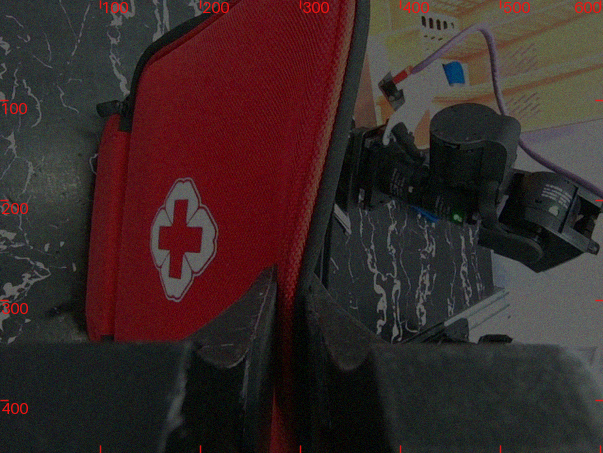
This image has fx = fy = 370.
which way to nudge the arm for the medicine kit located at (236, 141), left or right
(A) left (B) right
(A) left

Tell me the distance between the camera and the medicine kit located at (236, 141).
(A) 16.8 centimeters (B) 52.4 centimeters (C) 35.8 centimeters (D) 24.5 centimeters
(A) 16.8 centimeters

